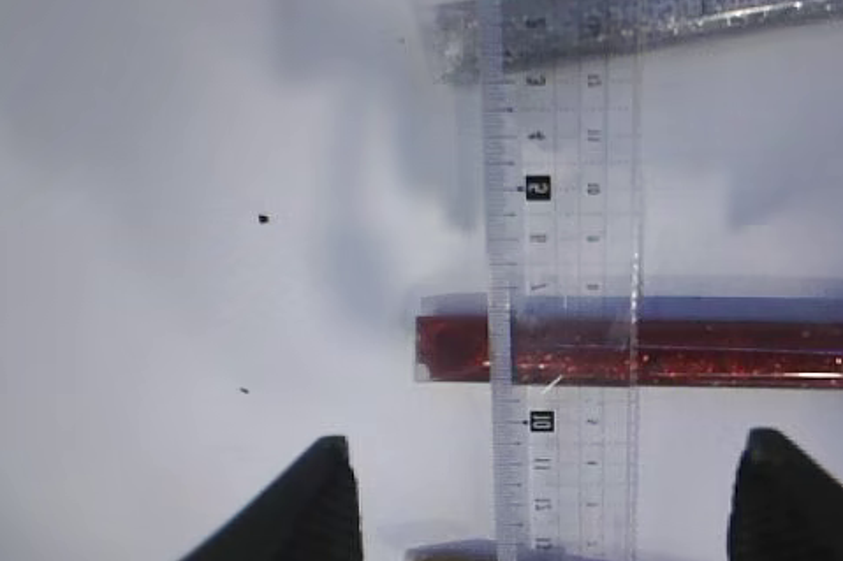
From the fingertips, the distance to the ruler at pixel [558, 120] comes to 0.07 m.
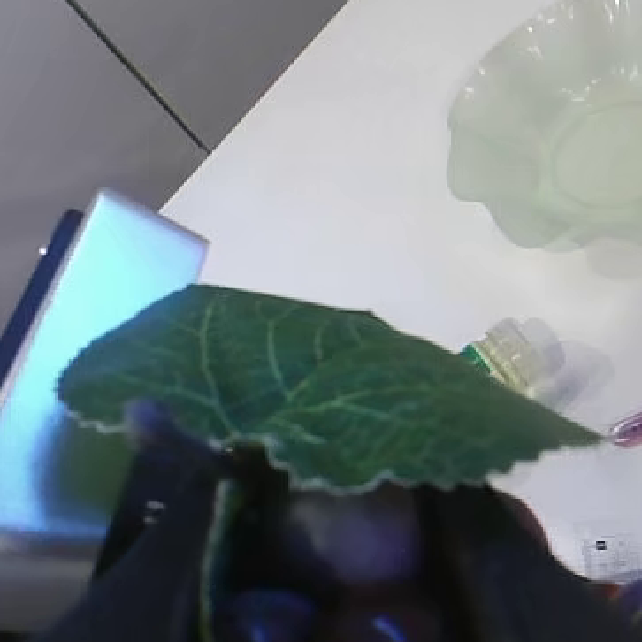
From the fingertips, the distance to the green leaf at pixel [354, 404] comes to 0.03 m.
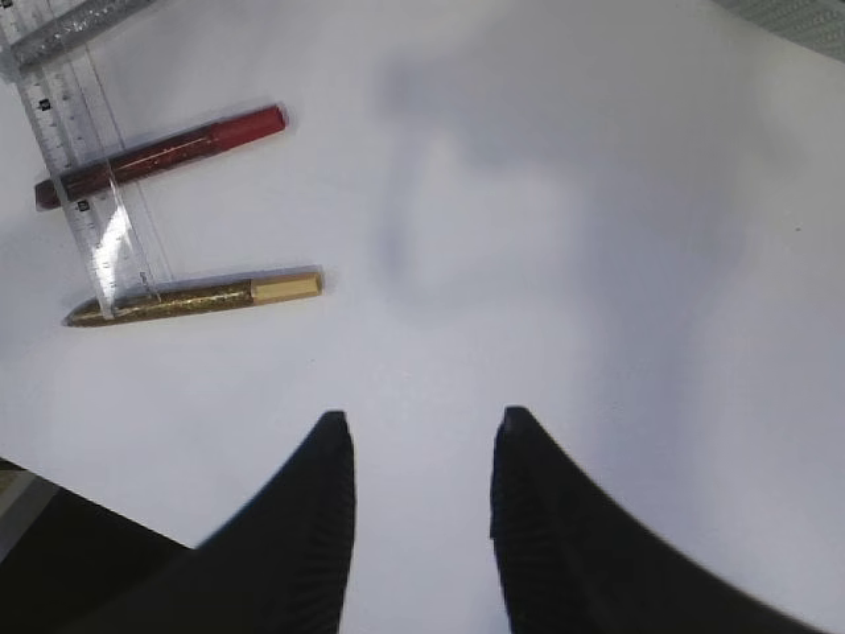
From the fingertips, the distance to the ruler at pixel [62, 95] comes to 0.29 m.
